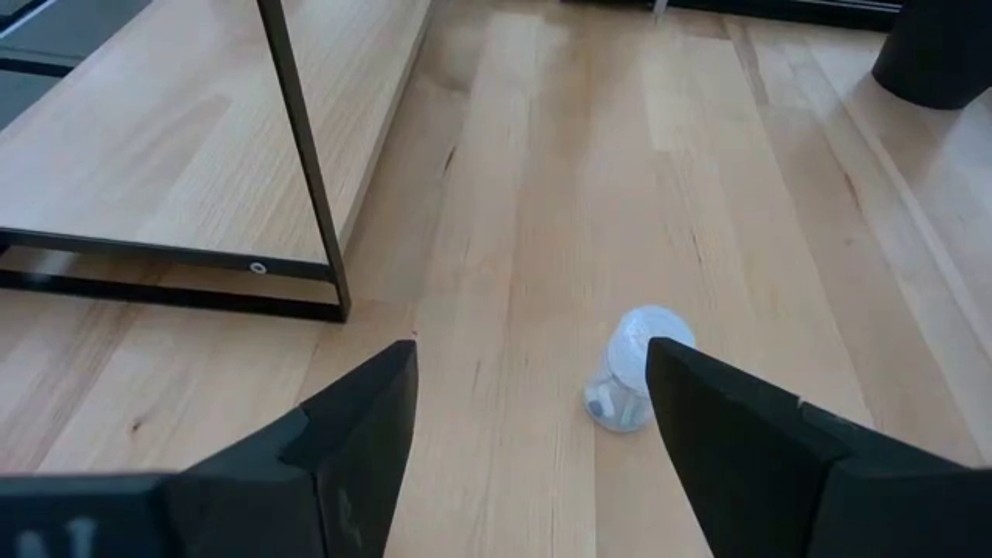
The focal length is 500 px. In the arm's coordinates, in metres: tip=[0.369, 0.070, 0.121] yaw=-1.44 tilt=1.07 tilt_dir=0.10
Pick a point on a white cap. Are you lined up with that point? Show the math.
White cap: pixel (648, 323)
Going straight down, the gripper lands at: (507, 525)
Error right in the image ≈ 0.053 m
Error up in the image ≈ 0.060 m
Image right, in the arm's axes = (cos(yaw), sin(yaw)) = (cos(-1.44), sin(-1.44)) = (0.130, -0.991)
Image up, in the arm's axes = (-sin(yaw), cos(yaw)) = (0.991, 0.130)
Move = error right × image right + error up × image up = 0.053 × (0.130, -0.991) + 0.060 × (0.991, 0.130) = (0.066, -0.045) m
Goal = tip + move = (0.369, 0.070) + (0.066, -0.045) = (0.435, 0.025) m
Distance to move = √(0.066² + (-0.045)²) = 0.080 m
Lined up (within 0.02 m)? 0.080 ≥ 0.02, so no
